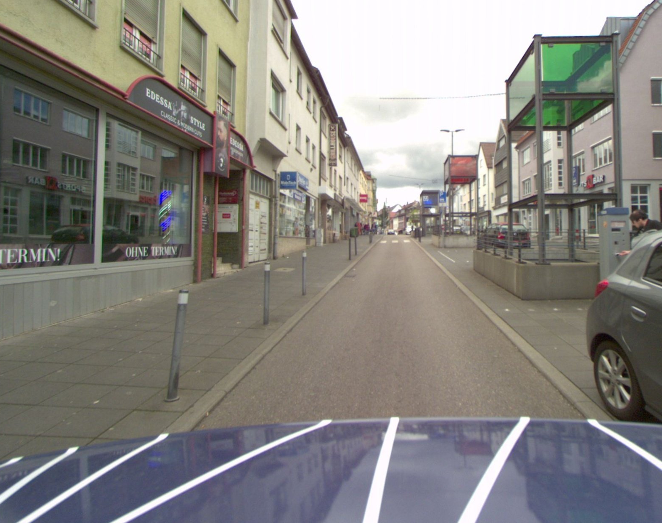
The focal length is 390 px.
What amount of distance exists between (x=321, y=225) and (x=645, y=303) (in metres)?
21.7

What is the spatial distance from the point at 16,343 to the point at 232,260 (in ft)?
21.8

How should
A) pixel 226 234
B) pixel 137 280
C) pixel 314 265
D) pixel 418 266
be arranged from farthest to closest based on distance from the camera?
pixel 314 265
pixel 418 266
pixel 226 234
pixel 137 280

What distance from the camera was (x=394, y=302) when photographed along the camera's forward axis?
8145 mm

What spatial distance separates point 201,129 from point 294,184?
21.3 feet

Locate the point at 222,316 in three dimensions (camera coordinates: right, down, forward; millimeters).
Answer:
(-1796, 924, 7267)

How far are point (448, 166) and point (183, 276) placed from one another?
18.5 metres

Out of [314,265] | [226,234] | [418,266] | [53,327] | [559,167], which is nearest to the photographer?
[53,327]

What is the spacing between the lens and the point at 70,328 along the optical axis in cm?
638

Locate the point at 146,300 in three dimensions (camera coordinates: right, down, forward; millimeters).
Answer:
(-3322, 673, 7963)

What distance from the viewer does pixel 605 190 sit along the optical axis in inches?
793

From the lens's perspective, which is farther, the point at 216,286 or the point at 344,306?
the point at 216,286

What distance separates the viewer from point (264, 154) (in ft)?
45.4

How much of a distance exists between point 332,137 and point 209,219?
60.0 feet

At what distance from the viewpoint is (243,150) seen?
1127 cm

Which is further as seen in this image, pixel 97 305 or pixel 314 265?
pixel 314 265

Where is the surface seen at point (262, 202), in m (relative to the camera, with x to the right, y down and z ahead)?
(-2.32, -2.15, 14.34)

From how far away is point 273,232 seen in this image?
15.1 meters

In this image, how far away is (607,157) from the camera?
22.2 m

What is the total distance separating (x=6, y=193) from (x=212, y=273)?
202 inches

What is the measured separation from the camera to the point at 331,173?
28.7 meters

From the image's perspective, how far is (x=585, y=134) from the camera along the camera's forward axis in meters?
22.2

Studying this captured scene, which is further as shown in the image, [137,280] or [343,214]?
[343,214]
